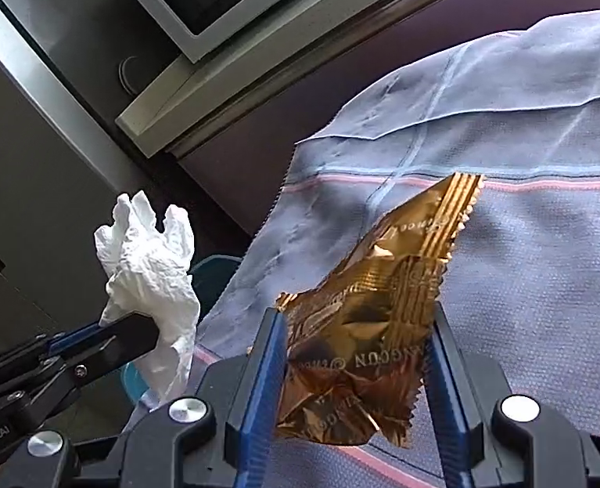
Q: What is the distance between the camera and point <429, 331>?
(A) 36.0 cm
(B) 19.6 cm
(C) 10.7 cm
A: C
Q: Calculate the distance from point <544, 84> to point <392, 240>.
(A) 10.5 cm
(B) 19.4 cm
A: B
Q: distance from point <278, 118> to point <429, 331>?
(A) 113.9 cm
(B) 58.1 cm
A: B
